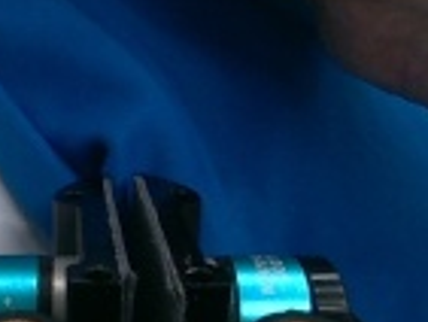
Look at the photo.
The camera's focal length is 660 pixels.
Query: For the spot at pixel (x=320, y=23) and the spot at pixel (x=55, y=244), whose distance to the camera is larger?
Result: spot at pixel (x=320, y=23)
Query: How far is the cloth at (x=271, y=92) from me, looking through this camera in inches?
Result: 6.3
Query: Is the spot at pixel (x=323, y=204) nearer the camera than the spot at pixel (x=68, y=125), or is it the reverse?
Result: spot at pixel (x=68, y=125)
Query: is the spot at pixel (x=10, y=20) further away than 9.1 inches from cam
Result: no
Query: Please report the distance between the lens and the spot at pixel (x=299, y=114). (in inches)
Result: 6.3
